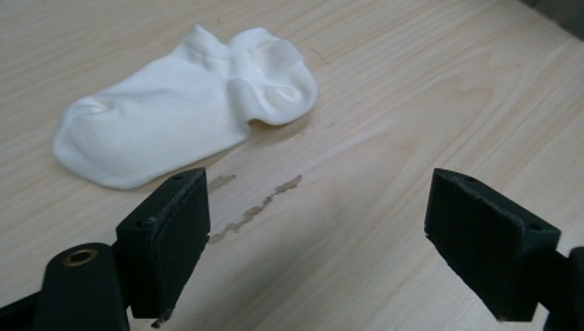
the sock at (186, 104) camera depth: 167 millimeters.
